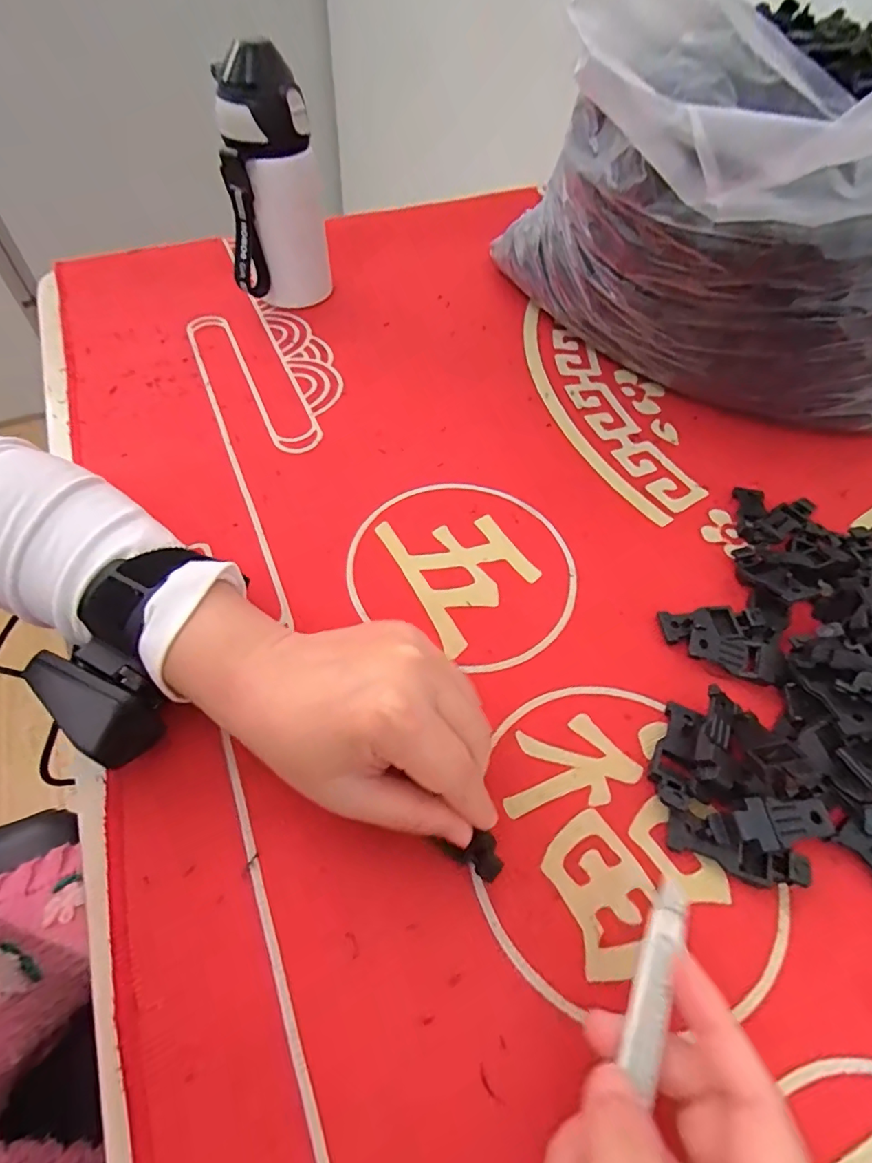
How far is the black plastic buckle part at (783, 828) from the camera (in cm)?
22.4
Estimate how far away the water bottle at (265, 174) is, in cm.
44.0
